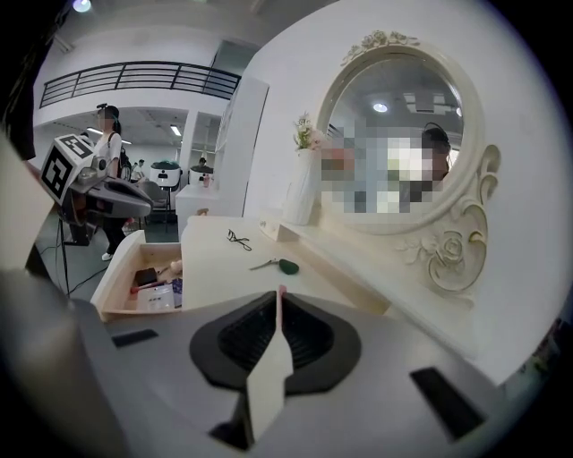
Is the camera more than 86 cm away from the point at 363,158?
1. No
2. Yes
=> 1. No
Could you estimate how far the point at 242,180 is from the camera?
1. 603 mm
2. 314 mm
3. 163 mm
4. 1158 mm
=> 4. 1158 mm
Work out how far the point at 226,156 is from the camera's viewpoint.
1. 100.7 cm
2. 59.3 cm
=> 1. 100.7 cm
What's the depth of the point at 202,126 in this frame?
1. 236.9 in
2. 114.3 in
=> 2. 114.3 in
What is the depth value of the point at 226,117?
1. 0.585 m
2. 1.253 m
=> 2. 1.253 m
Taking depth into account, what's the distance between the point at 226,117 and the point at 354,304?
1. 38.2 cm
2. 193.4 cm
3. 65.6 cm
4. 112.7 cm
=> 2. 193.4 cm
